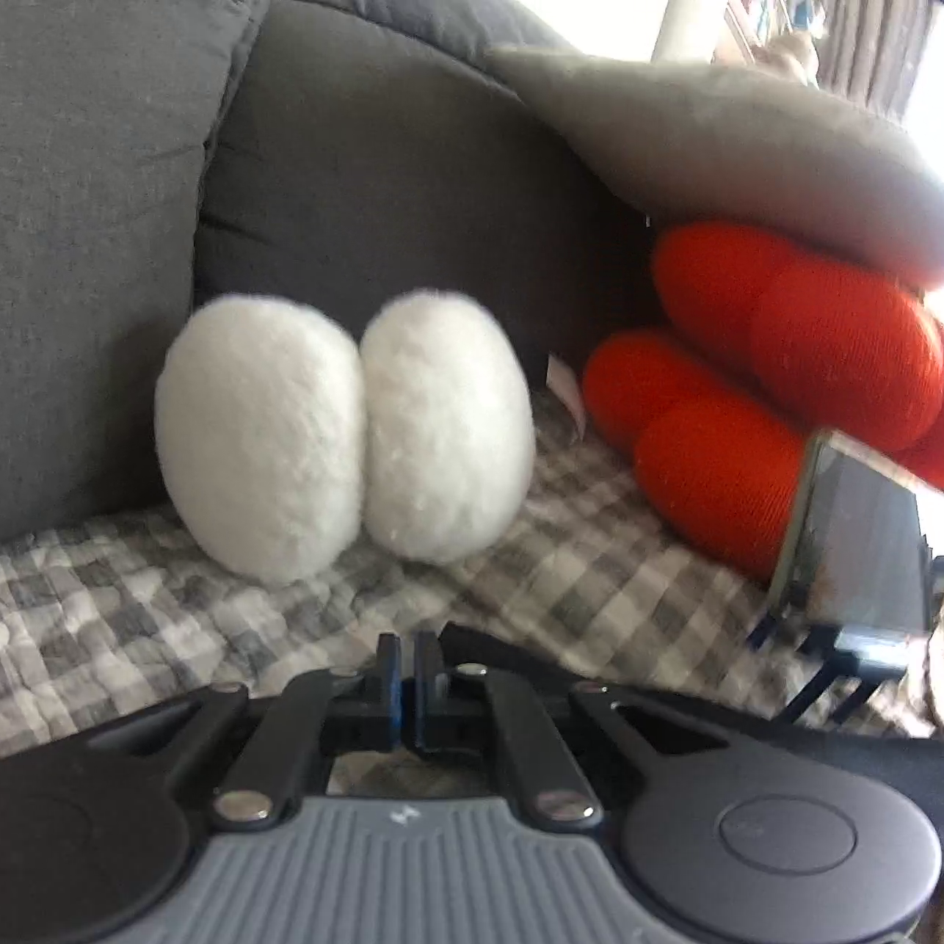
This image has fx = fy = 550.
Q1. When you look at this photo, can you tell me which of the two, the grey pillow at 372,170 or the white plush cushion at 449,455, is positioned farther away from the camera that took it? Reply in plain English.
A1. Between the grey pillow at 372,170 and the white plush cushion at 449,455, the object deeper in the scene is the grey pillow.

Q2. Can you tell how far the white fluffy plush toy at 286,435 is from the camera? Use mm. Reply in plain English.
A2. The white fluffy plush toy at 286,435 sits 178 millimeters from the camera.

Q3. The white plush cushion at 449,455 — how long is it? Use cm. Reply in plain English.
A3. The physical length of the white plush cushion at 449,455 comes to roughly 10.6 centimeters.

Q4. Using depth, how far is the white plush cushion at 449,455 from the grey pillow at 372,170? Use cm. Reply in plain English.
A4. As the crow flies, the white plush cushion at 449,455 to the grey pillow at 372,170 is 20.8 centimeters.

